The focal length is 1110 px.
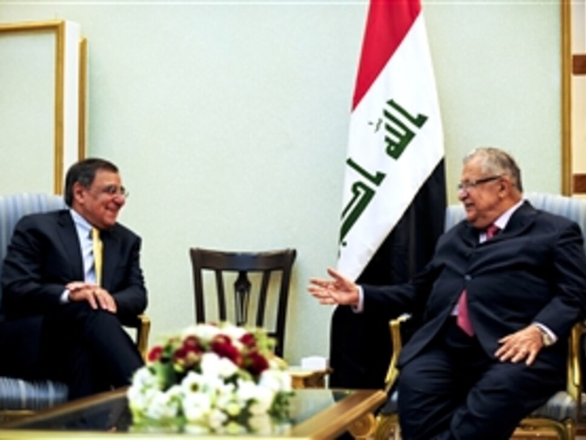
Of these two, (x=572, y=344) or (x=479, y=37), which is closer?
(x=572, y=344)

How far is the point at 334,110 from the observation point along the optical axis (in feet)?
17.8

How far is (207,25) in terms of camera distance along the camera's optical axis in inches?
220

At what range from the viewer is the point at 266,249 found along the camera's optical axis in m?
5.48

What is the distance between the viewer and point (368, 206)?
5047 mm

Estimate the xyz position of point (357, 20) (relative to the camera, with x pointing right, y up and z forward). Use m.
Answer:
(0.31, 0.97, 5.42)

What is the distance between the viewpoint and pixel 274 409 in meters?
2.59

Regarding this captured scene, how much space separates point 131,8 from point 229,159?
934 mm

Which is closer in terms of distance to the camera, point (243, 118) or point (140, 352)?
point (140, 352)

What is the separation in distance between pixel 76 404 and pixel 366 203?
7.88ft

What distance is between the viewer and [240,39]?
5.54 metres

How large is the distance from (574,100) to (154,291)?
2272mm

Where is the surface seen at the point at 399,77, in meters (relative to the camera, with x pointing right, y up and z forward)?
(0.49, 0.65, 5.09)

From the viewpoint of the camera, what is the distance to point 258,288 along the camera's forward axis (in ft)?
17.8

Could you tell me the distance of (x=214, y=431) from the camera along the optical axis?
7.66ft

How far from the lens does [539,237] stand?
12.9ft

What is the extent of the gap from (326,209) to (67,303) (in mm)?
1781

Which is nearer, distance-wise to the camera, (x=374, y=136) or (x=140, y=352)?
(x=140, y=352)

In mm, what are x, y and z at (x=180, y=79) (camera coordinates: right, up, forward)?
(-568, 709, 5608)

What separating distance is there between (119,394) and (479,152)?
1703 mm

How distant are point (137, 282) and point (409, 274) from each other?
130 cm
